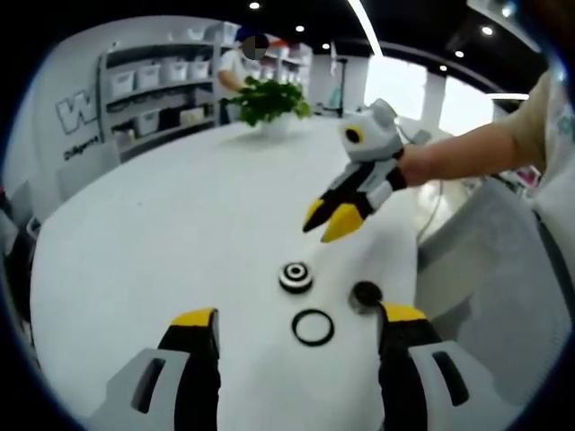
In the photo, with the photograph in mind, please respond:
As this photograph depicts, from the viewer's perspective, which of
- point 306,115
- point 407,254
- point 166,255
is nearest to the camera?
point 166,255

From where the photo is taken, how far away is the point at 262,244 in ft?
0.941

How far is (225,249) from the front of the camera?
27.4cm

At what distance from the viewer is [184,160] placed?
1.948 feet

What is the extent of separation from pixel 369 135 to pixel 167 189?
0.476 m

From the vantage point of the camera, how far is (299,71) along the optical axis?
316.9 cm

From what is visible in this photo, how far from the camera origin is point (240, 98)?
26.37 inches

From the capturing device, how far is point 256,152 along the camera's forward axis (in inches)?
25.41

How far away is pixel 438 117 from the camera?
128.62 inches

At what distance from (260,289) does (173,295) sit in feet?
0.388

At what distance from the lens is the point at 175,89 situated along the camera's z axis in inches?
64.42

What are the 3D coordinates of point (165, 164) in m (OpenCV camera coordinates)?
(-0.474, -0.207, 0.571)

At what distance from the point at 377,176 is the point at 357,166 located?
0.053 metres

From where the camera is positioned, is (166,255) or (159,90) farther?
(159,90)

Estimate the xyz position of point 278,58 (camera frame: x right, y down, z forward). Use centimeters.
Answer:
(-25.3, -276.7, 239.3)

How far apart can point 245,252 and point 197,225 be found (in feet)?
0.383

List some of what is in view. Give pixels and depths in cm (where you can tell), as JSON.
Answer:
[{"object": "green plant", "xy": [265, 98], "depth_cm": 65.6}, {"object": "loose black rubber ring", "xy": [314, 328]}]

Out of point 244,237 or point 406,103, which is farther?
point 406,103
